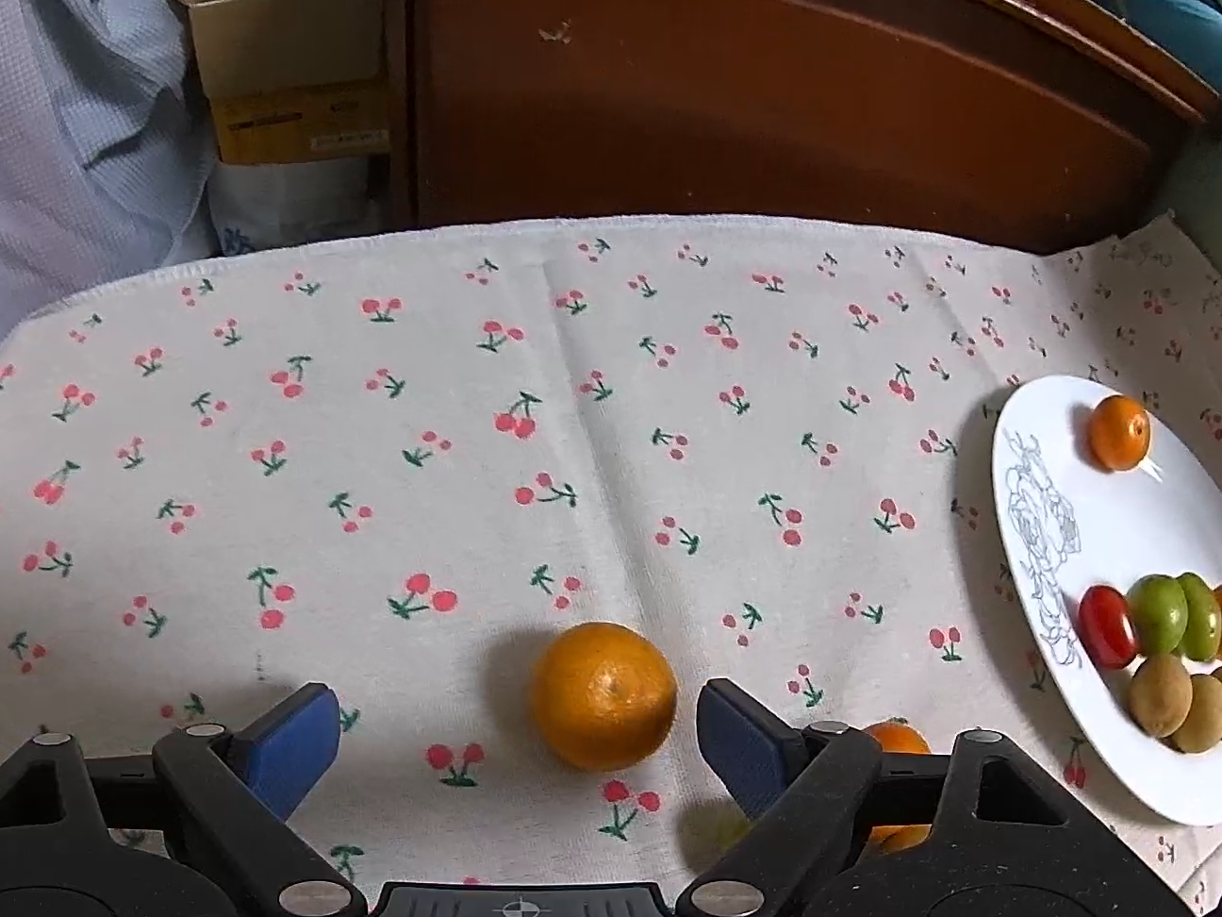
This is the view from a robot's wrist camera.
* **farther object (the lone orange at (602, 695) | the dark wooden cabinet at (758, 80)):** dark wooden cabinet
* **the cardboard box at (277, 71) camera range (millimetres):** 363
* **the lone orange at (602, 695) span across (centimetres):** 3.4
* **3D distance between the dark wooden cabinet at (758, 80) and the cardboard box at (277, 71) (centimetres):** 29.5
